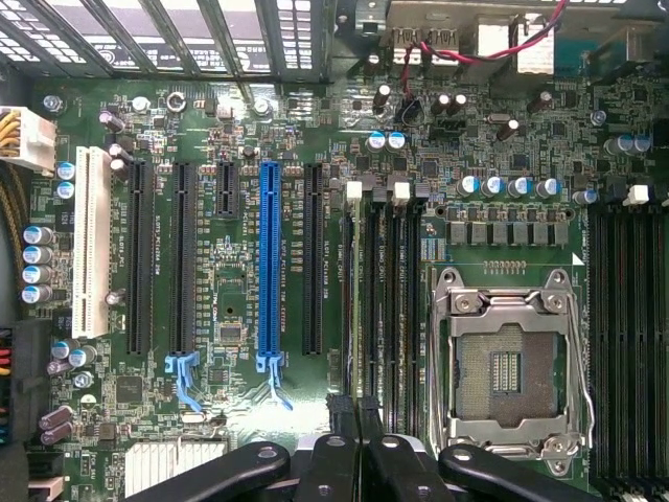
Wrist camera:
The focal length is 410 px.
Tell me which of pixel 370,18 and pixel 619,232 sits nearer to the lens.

pixel 370,18

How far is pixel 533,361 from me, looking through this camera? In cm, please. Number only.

20.2

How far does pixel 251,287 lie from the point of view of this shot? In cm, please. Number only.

19.9

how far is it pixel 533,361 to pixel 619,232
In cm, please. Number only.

7.8

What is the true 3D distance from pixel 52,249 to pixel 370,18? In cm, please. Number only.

18.1

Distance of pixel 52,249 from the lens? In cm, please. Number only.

19.4

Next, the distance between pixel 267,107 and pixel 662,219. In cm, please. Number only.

20.6

